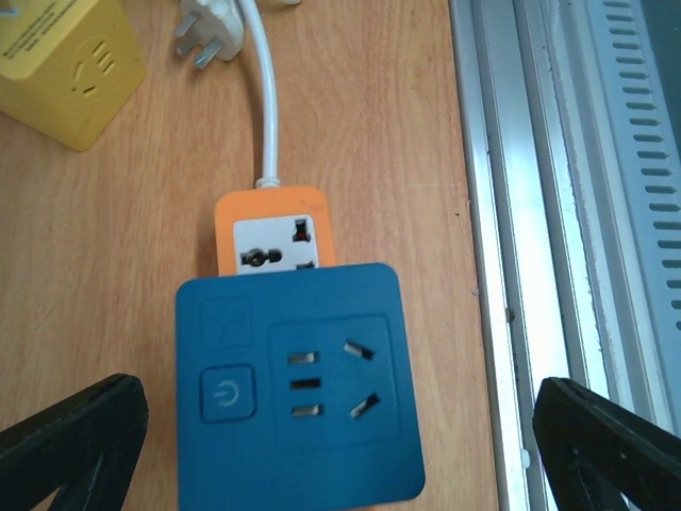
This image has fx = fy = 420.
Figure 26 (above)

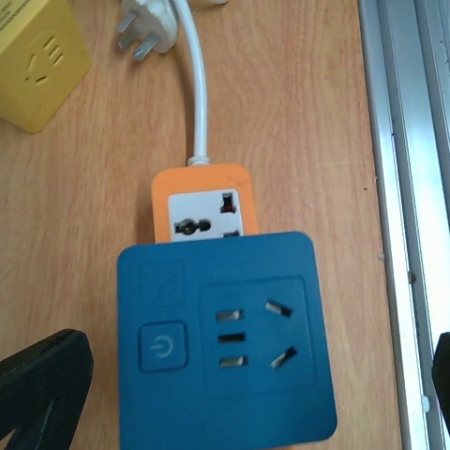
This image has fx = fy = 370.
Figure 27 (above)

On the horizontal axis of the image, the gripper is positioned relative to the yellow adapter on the right.
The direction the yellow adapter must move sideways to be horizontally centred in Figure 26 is right.
